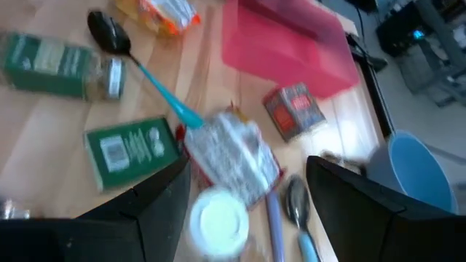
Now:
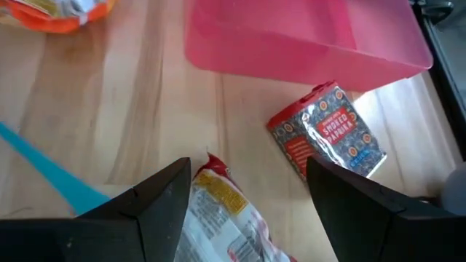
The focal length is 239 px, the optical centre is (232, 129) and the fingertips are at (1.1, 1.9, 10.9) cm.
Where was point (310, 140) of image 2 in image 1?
[286, 106]
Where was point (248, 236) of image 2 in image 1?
[252, 133]
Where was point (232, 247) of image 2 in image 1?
[244, 134]
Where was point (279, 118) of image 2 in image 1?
[271, 96]
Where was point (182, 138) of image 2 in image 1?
[217, 96]
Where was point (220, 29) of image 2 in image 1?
[246, 42]
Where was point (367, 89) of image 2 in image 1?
[326, 96]
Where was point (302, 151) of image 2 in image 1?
[282, 113]
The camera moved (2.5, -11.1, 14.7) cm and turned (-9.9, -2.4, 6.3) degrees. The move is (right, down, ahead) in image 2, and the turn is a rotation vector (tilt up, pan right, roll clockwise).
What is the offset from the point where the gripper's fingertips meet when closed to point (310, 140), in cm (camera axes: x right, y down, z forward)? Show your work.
Match in image 1: (286, 106)
Lens distortion: small
Without the rotation = (286, 106) rotated by (9.9, 2.4, -6.3) degrees = (293, 56)
Shift in y = 56 - 140 = -84 px
Pixels from centre = 56 - 129 = -73 px
Depth = (focal length * move down - pixels from centre * move ahead) / shift = (239 * (-11.1) - (-73) * 14.7) / (-84) = (-2652.9 - (-1073.1)) / (-84) = -1579.8 / (-84) = 18.8 cm
Right of the camera = (x - centre x) * depth / focal length = (310 - 232) * 18.8 / 239 = 6.1 cm
Down from the camera = (y - centre y) * depth / focal length = (140 - 129) * 18.8 / 239 = 0.9 cm
From the fingertips = (right, down, depth) - fingertips = (6.1, 0.9, 18.8) - (1.1, 1.9, 10.9) = (5.0, -1.0, 7.9) cm
Between the fingers? no
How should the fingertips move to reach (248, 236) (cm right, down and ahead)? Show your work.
Match in image 1: (252, 133)
Lens distortion: small
Without the rotation = (252, 133) rotated by (9.9, 2.4, -6.3) degrees = (260, 89)
Shift in y = 89 - 236 = -147 px
Pixels from centre = 89 - 129 = -40 px
Depth = (focal length * move down - pixels from centre * move ahead) / shift = (239 * (-11.1) - (-40) * 14.7) / (-147) = (-2652.9 - (-588)) / (-147) = -2064.9 / (-147) = 14.0 cm
Right of the camera = (x - centre x) * depth / focal length = (248 - 232) * 14.0 / 239 = 0.9 cm
Down from the camera = (y - centre y) * depth / focal length = (236 - 129) * 14.0 / 239 = 6.3 cm
From the fingertips = (right, down, depth) - fingertips = (0.9, 6.3, 14.0) - (1.1, 1.9, 10.9) = (-0.2, 4.4, 3.1) cm
Between the fingers? no
